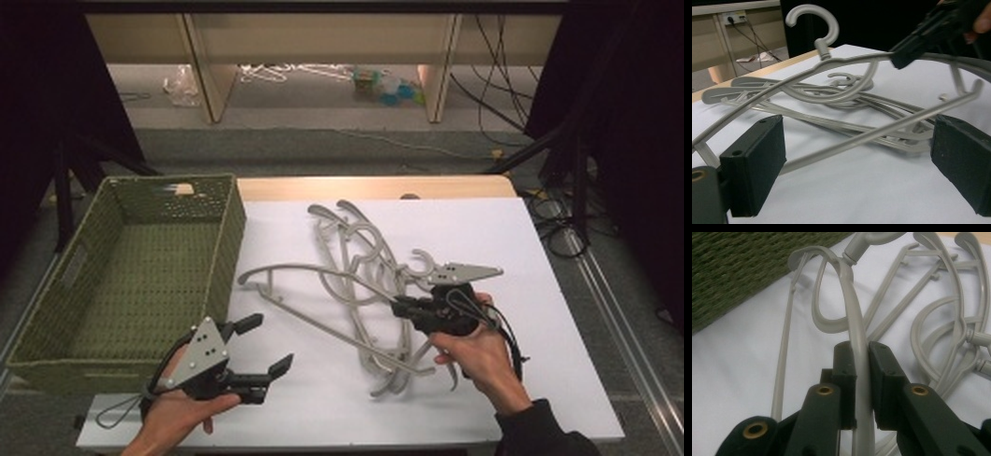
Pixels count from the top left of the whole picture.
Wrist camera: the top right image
Input: Which one is deeper in the image, the spot at pixel (732, 49) or the spot at pixel (918, 50)?
a. the spot at pixel (918, 50)
b. the spot at pixel (732, 49)
Output: b
Input: Which is closer to where the photo was taken from, the spot at pixel (913, 70) or the spot at pixel (956, 32)?
a. the spot at pixel (913, 70)
b. the spot at pixel (956, 32)
Output: b
Input: At what distance from the camera does the spot at pixel (971, 127) appear?
a. 4.0 centimetres
b. 8.3 centimetres
c. 17.1 centimetres
Output: b
Input: If I drew a straight line from the spot at pixel (956, 32) to the spot at pixel (732, 49), how long would it be?
a. 160.2 centimetres
b. 83.7 centimetres
Output: a
